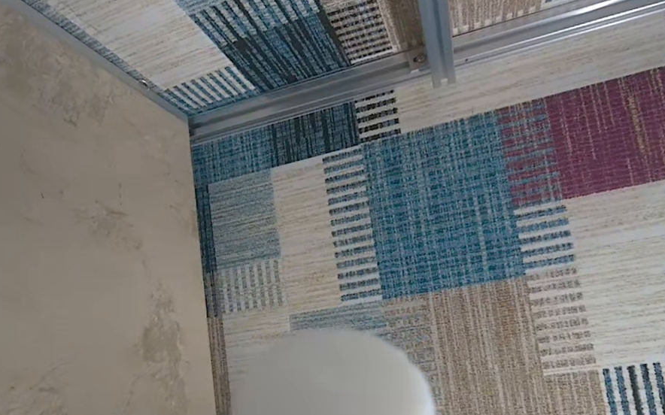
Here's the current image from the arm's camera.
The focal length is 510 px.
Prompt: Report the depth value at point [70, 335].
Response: 18.1 in, roughly.

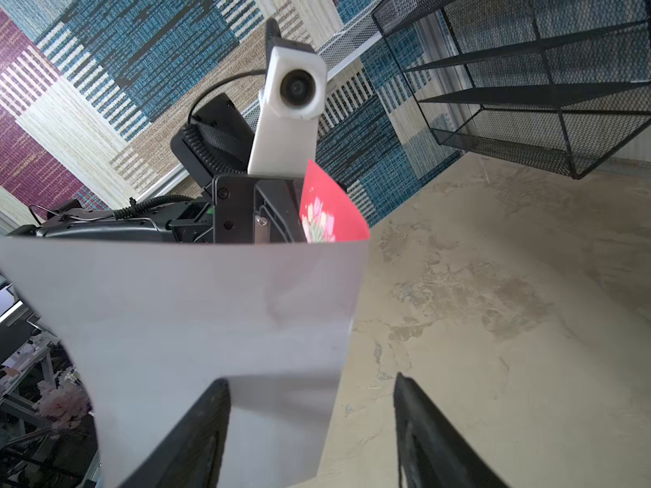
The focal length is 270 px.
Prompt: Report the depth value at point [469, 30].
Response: 21.9 in, roughly.

